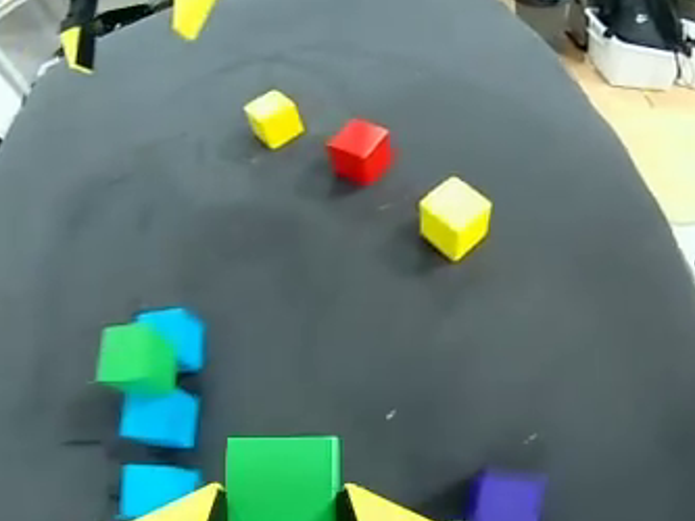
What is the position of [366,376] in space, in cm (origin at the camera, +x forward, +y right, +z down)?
(23.1, 1.1, 6.2)

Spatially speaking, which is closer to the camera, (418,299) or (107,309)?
(418,299)

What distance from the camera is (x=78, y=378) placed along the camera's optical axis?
0.254m

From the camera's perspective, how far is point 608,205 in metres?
0.269

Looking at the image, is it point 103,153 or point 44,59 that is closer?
point 103,153

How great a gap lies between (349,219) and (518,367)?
0.141 metres

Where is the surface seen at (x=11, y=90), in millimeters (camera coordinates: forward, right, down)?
(2117, -2117, -1238)

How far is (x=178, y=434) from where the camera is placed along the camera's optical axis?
8.16 inches

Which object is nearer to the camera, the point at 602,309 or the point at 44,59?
the point at 602,309

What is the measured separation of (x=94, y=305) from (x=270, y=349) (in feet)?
0.483

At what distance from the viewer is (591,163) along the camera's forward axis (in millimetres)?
290

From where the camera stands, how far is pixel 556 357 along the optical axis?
22.1 centimetres

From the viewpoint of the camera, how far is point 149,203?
1.085ft

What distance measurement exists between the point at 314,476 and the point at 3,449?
0.948 feet

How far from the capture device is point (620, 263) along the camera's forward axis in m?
0.245

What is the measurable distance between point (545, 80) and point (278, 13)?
318 mm

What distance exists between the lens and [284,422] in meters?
0.223

